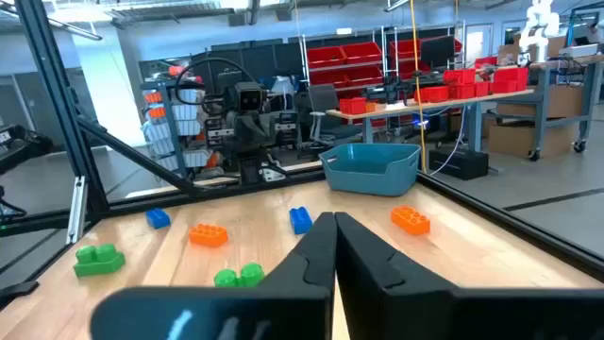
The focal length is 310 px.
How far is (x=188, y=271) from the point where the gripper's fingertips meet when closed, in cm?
40.2

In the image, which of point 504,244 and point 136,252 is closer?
point 504,244

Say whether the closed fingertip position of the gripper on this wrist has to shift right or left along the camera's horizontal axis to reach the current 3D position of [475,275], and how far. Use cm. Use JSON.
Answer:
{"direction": "right", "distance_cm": 19.7}

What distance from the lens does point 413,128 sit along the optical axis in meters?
4.38

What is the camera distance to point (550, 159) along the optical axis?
314.2 cm

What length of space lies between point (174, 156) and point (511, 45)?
360.7 cm

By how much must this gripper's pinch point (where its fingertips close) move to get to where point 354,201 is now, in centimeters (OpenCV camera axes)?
(9.3, 4.1, 51.0)

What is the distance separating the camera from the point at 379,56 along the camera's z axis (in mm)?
4235

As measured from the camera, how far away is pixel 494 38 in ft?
15.32

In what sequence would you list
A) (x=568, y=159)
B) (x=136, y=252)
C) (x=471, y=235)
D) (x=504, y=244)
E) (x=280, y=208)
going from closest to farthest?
(x=504, y=244), (x=471, y=235), (x=136, y=252), (x=280, y=208), (x=568, y=159)

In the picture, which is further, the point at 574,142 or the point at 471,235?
the point at 574,142

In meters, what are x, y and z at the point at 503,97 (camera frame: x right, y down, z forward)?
(1.811, -0.672, 2.732)

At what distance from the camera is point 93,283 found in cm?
44.4

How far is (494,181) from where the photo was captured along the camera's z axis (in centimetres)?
273.9

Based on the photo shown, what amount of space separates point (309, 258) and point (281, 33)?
5.20 m

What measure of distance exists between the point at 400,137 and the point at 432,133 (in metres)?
0.46

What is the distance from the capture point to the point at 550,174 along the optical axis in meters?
2.74

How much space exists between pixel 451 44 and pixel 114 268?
4.79 meters

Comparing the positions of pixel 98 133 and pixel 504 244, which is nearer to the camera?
pixel 504 244

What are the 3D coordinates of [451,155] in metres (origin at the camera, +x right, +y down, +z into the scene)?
(1.486, -0.167, 3.042)

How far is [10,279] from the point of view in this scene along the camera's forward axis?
486 mm

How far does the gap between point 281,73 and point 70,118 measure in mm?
3952

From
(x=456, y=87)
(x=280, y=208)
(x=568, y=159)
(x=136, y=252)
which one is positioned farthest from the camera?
(x=568, y=159)

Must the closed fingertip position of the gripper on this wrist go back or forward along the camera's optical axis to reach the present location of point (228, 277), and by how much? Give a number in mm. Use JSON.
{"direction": "forward", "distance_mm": 253}

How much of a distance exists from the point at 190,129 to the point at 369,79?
8.730 ft

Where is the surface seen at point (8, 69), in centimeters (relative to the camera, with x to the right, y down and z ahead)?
(-397.9, -138.7, 408.7)

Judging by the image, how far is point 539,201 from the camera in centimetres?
227.9
